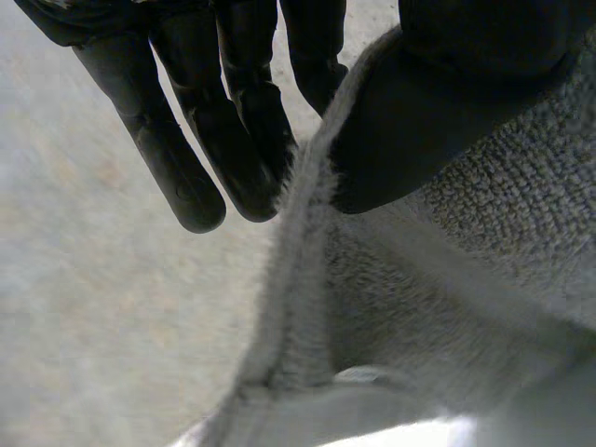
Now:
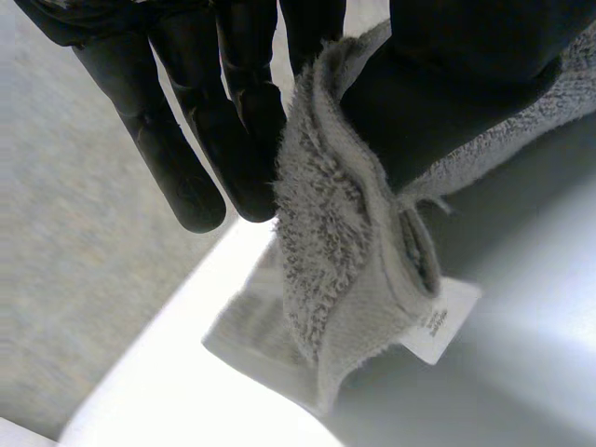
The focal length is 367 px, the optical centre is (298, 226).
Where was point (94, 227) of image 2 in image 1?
[176, 308]
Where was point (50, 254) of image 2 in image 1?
[128, 324]
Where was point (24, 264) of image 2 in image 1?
[102, 326]
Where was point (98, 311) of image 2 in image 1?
[148, 397]
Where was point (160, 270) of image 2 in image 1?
[223, 372]
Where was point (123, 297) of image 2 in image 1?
[177, 390]
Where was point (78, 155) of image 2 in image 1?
[188, 234]
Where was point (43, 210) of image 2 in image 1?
[138, 279]
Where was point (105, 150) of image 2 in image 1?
[213, 236]
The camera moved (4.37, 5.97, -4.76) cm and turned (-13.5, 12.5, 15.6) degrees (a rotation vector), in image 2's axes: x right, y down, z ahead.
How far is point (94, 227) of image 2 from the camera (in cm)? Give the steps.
Match in image 1: (176, 308)
Lens distortion: small
With the camera's turn undone = (176, 308) rotated by (13.5, -12.5, -15.6) degrees = (103, 267)
Shift in y = 267 - 227 = 40 px
Pixels from centre = 267 - 226 = 41 px
Depth = (focal length · move down - pixels from centre · move ahead) / shift = (367 · 5.97 - 41 · (-4.76)) / 40 = (2190.99 - (-195.16)) / 40 = 2386.15 / 40 = 59.7 cm
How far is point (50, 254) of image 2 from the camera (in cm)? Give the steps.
Match in image 1: (128, 324)
Lens distortion: small
With the camera's turn undone = (128, 324) rotated by (13.5, -12.5, -15.6) degrees = (57, 299)
Shift in y = 299 - 254 = 45 px
Pixels from centre = 299 - 226 = 73 px
Depth = (focal length · move down - pixels from centre · move ahead) / shift = (367 · 5.97 - 73 · (-4.76)) / 45 = (2190.99 - (-347.48)) / 45 = 2538.47 / 45 = 56.4 cm
